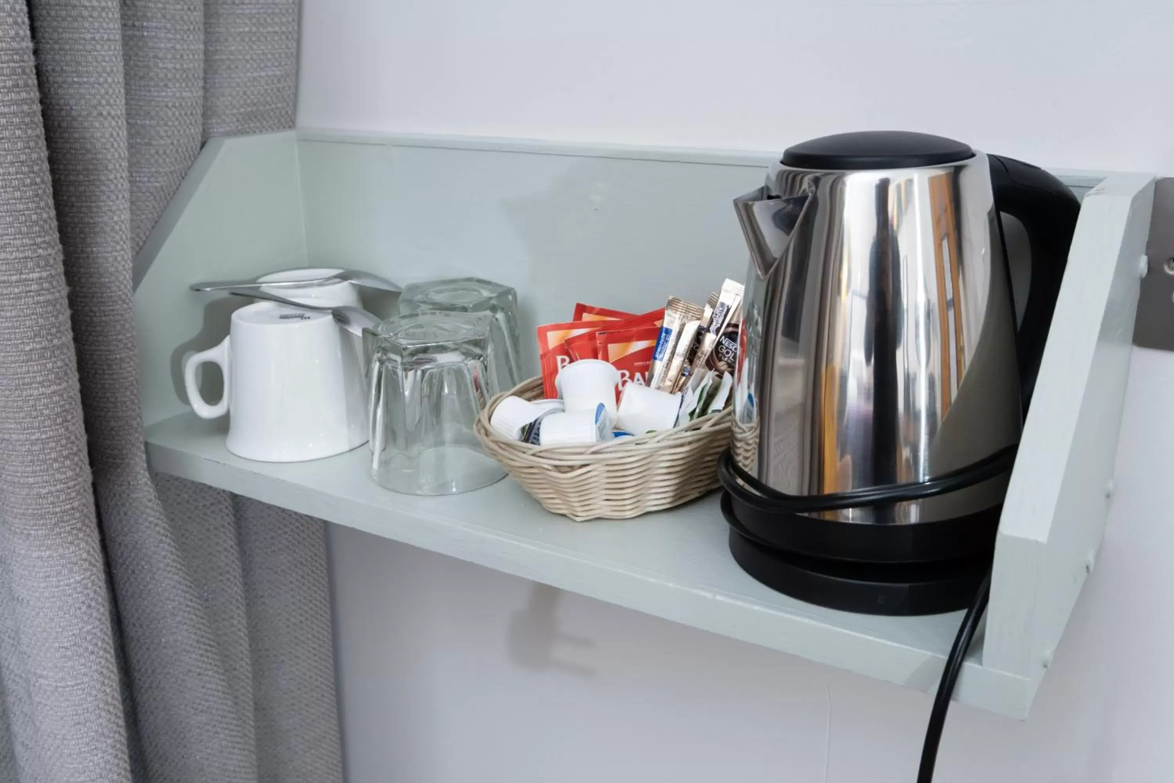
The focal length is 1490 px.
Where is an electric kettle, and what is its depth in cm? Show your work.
Position in the image: (886, 364)
Edge pixels: (844, 607), (925, 135)
Size in the image = √((925 - 844)² + (607 - 135)²) = 479 px
Physical size ≈ 22.7 cm
Depth = focal length × physical size / size in the image = 1490 × 22.7 / 479 = 70.6 cm
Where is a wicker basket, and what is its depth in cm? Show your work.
Position in the image: (612, 465)
Edge pixels: (485, 448), (715, 469)
Size in the image = √((715 - 485)² + (469 - 448)²) = 231 px
Physical size ≈ 12.6 cm
Depth = focal length × physical size / size in the image = 1490 × 12.6 / 231 = 81.3 cm
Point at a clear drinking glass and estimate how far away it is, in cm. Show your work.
Position in the image: (431, 401)
Edge pixels: (429, 493), (433, 313)
Size in the image = √((433 - 429)² + (493 - 313)²) = 180 px
Physical size ≈ 11.1 cm
Depth = focal length × physical size / size in the image = 1490 × 11.1 / 180 = 91.9 cm
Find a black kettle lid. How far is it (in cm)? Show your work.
Position in the image: (875, 152)
Edge pixels: (783, 154), (971, 149)
Size in the image = √((971 - 783)² + (154 - 149)²) = 188 px
Physical size ≈ 8.8 cm
Depth = focal length × physical size / size in the image = 1490 × 8.8 / 188 = 69.7 cm
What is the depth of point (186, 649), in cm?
105.6
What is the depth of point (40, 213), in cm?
89.1
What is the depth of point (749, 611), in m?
0.736
